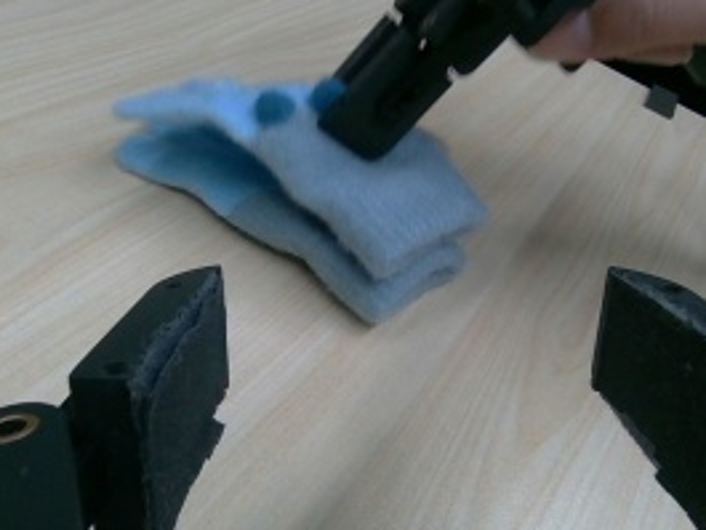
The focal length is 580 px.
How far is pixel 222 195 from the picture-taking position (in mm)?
206

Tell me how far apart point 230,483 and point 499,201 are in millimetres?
180

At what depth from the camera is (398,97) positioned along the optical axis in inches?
7.02

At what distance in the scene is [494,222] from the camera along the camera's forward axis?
257 mm

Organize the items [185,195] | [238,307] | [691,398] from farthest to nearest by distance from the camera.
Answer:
[185,195], [238,307], [691,398]

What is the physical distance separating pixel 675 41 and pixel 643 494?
0.134 metres

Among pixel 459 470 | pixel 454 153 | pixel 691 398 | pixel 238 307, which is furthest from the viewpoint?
pixel 454 153

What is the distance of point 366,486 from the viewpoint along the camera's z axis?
0.511 feet

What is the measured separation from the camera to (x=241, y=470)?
0.150m

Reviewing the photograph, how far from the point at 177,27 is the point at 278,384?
0.217 meters

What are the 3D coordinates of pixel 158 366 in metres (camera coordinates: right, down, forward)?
(-0.024, 0.013, 0.072)

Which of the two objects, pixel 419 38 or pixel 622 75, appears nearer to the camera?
pixel 419 38

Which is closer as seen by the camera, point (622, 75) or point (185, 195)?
point (185, 195)

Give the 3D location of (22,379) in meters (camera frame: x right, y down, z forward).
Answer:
(-0.087, 0.030, 0.153)

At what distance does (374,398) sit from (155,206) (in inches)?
4.11

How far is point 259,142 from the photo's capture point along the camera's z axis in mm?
182

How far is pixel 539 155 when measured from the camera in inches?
12.26

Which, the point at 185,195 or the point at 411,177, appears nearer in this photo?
the point at 411,177

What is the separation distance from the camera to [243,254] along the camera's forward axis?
0.204 metres

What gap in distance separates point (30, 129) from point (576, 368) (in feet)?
0.727

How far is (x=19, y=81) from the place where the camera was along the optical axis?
23.8 centimetres

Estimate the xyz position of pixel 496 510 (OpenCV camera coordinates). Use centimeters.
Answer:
(4.0, 6.9, 16.0)

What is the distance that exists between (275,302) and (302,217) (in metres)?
0.030
